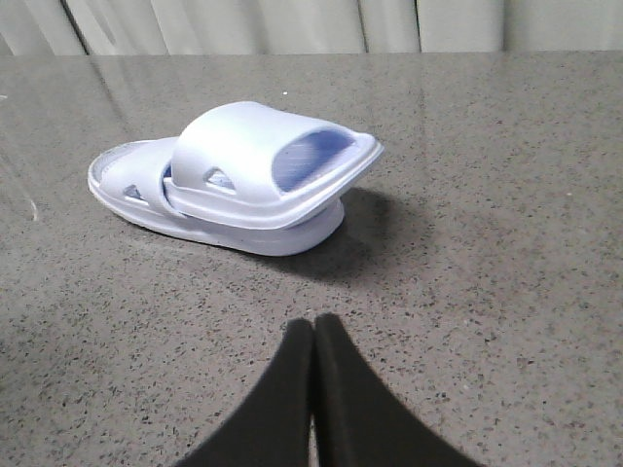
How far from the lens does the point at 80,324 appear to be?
0.327 meters

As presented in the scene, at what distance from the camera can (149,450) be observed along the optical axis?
242 mm

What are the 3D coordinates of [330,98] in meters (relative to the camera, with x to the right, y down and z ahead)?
(0.017, -0.140, 0.537)

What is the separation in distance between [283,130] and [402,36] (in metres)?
0.368

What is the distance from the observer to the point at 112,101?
2.237 feet

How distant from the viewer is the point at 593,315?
250mm

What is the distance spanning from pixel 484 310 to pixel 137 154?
291mm

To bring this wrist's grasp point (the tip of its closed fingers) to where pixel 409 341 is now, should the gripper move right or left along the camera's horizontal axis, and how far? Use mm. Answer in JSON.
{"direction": "right", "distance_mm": 51}

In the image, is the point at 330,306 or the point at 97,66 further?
the point at 97,66

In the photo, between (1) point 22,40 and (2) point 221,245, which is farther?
(1) point 22,40

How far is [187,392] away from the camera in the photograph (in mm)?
265

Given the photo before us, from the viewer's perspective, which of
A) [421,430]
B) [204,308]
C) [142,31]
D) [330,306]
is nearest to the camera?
[421,430]

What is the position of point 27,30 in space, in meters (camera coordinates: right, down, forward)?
(-0.583, -0.391, 0.974)

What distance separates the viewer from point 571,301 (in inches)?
10.23

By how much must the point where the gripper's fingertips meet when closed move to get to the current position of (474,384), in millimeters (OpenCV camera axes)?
(77, 47, 117)

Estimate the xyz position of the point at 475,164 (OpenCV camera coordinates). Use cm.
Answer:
(12.7, -4.6, 37.8)

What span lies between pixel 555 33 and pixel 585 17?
3.2 centimetres

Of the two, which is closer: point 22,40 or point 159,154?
point 159,154

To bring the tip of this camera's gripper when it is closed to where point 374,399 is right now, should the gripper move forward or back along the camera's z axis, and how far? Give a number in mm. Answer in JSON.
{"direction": "back", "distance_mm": 40}

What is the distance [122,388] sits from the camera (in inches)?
10.85

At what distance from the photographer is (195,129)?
0.306m

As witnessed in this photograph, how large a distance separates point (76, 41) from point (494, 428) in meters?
0.995

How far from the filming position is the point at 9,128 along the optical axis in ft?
2.231

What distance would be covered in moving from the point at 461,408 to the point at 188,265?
8.43 inches

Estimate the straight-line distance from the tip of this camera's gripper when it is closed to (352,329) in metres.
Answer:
0.162

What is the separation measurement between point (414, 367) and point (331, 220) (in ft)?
0.379

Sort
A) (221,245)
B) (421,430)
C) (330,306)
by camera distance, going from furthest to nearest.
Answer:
(221,245), (330,306), (421,430)
